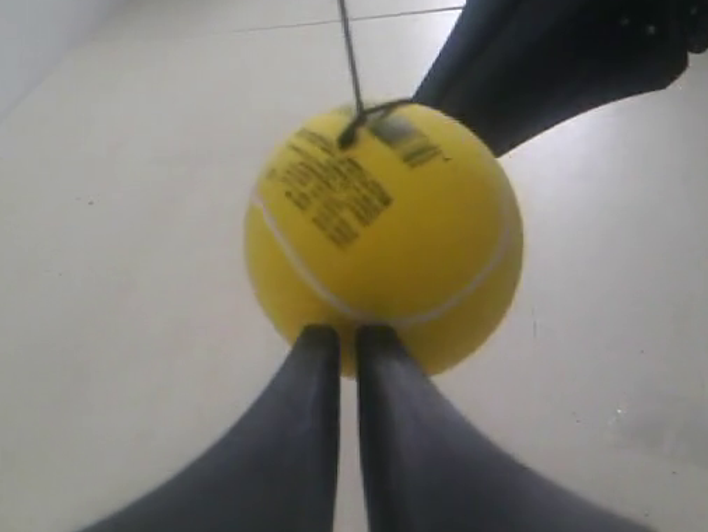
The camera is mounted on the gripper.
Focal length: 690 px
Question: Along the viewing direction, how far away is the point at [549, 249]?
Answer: It's about 39.4 centimeters away.

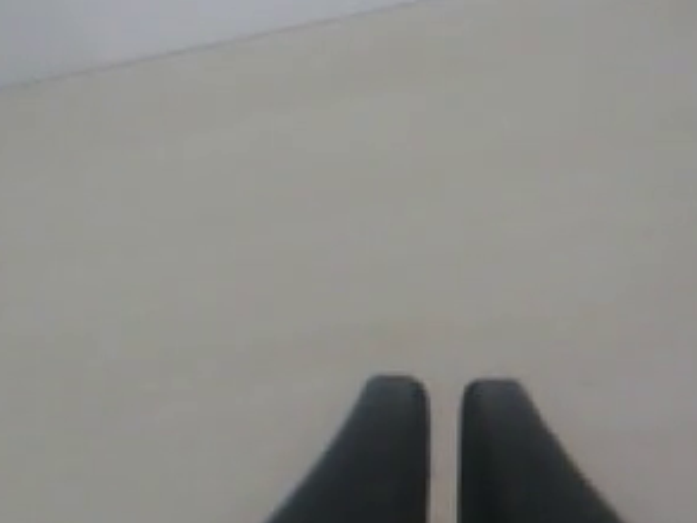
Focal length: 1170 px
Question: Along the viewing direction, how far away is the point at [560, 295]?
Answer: It's about 41.7 centimeters away.

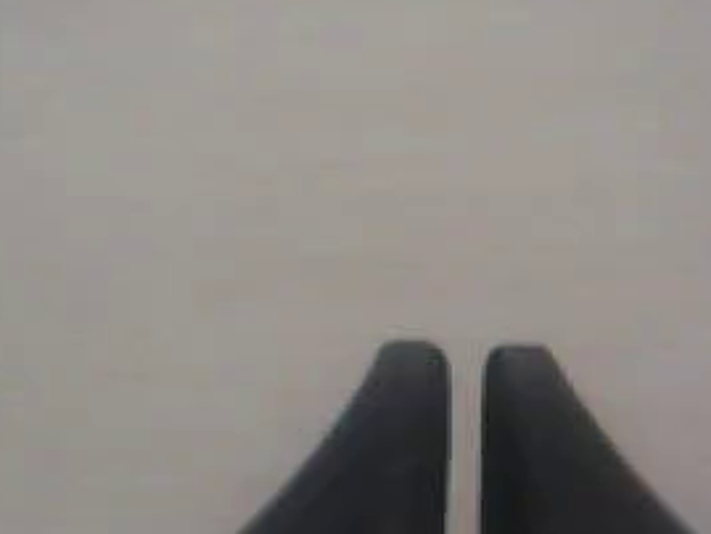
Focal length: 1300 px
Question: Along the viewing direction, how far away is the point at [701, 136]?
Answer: It's about 45.8 centimeters away.

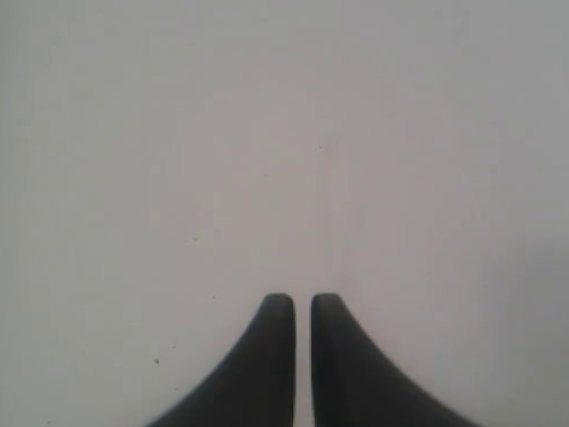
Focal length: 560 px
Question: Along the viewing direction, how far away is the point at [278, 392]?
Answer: It's about 8.3 centimeters away.

